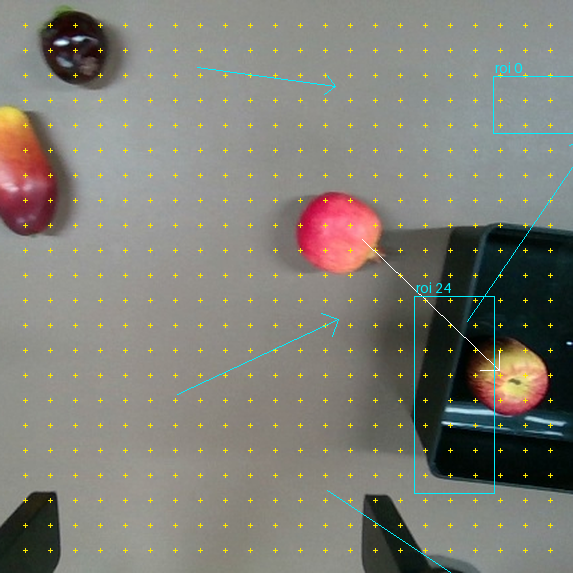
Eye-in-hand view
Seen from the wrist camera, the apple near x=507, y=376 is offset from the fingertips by 26.7 cm right.
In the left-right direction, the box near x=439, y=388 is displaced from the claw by 19.8 cm right.
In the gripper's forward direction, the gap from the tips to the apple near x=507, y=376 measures 33.6 cm.
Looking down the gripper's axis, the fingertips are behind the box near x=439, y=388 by 32.9 cm.
